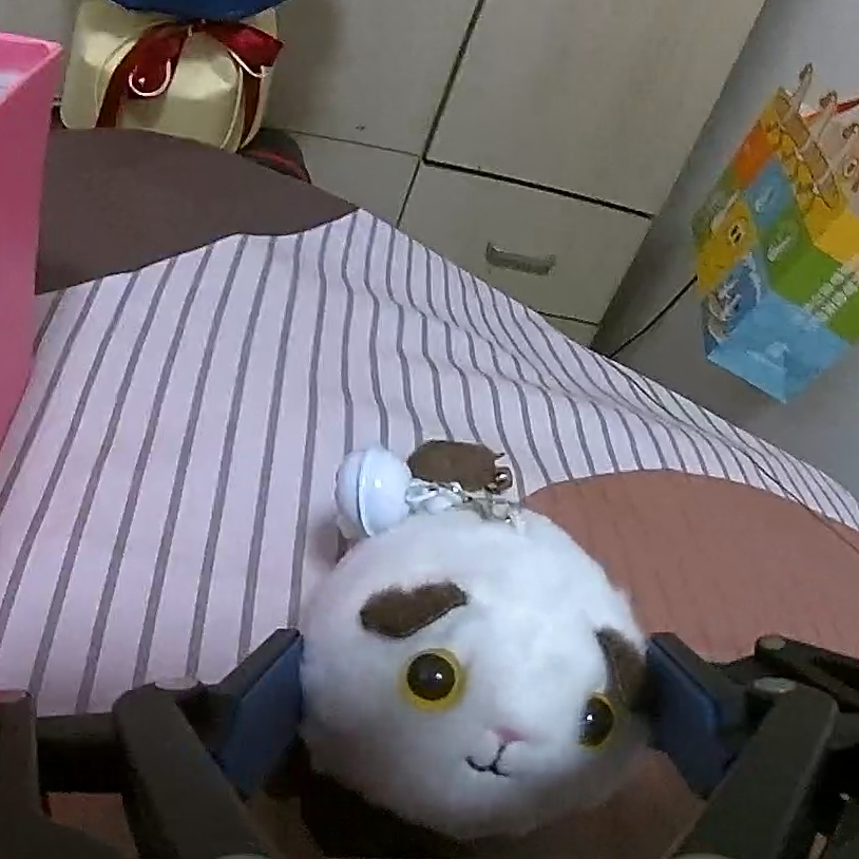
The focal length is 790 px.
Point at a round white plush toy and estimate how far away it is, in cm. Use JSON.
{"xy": [473, 667], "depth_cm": 13.4}
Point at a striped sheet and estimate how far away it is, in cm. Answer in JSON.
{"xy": [156, 514], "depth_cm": 20.8}
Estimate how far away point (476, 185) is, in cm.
93.7
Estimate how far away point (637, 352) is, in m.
1.096
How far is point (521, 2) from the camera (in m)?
0.774
